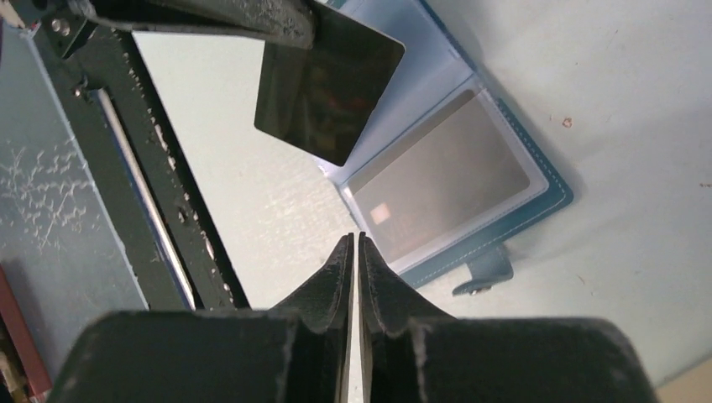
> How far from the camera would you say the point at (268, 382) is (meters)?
Approximately 0.030 m.
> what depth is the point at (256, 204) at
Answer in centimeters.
Approximately 26.1 cm.
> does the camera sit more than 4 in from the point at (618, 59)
Yes.
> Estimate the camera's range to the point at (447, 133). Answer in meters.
Approximately 0.174 m.
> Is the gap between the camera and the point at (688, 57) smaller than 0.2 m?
Yes.
